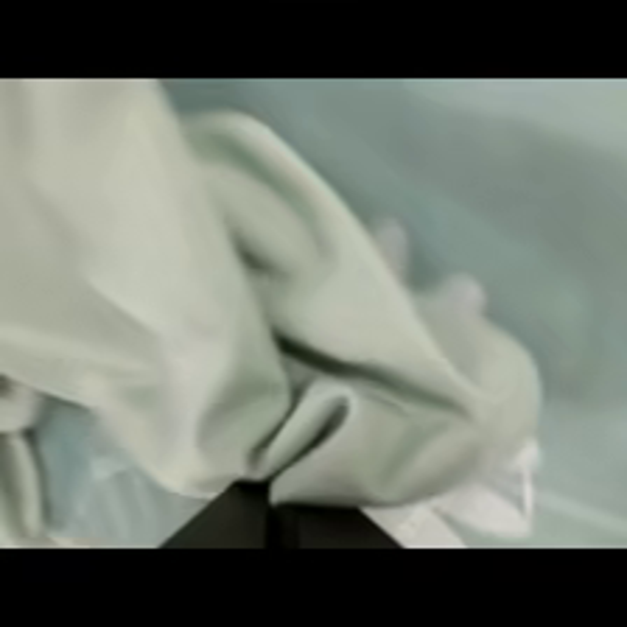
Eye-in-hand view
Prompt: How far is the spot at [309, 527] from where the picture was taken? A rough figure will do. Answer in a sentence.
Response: The depth of the spot at [309, 527] is 14 centimetres.

